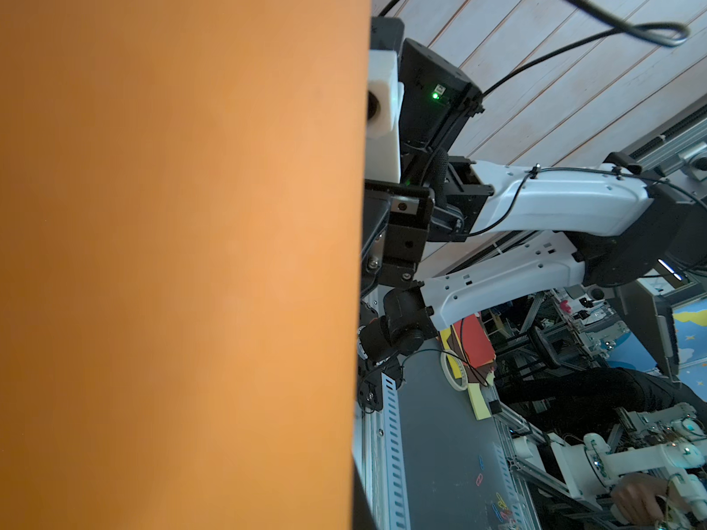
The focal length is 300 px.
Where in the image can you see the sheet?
(131, 275)

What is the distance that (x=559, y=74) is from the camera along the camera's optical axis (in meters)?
0.554

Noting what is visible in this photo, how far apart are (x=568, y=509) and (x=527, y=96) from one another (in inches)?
36.88

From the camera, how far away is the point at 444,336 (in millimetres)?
768

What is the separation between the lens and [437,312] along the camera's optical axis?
0.447 m

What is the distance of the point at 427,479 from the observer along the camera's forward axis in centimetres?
47.2

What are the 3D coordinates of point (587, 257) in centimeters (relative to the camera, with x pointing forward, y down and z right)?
(39.9, -0.8, 28.9)

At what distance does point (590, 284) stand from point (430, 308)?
0.201 metres

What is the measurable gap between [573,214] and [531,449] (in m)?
0.742

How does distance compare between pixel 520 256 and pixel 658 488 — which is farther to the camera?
pixel 658 488

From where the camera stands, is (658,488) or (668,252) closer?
(668,252)

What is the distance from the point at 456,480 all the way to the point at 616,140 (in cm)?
66.4

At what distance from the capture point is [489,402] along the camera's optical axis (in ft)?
2.546

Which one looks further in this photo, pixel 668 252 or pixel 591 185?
pixel 668 252

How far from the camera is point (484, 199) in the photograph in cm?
29.4

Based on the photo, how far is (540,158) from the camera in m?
0.640

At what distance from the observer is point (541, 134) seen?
612 mm

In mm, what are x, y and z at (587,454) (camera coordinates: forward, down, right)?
(830, 470, 612)
